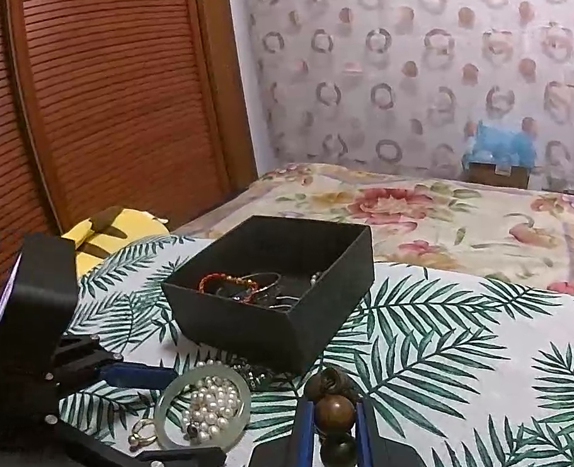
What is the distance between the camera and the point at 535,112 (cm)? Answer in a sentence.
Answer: Measured from the camera, the point at 535,112 is 164.0 cm away.
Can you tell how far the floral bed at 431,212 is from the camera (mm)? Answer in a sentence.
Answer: From the viewpoint of this photo, the floral bed at 431,212 is 1144 mm away.
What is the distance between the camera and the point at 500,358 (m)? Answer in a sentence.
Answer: Measured from the camera, the point at 500,358 is 0.230 m away.
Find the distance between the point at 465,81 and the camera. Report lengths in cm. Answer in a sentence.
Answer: The z-distance from the camera to the point at 465,81 is 177.6 cm.
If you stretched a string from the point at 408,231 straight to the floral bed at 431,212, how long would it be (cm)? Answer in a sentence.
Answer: Measured in 3D, the distance from the point at 408,231 to the floral bed at 431,212 is 15.3 cm.
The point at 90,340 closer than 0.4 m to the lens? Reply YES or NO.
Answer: YES
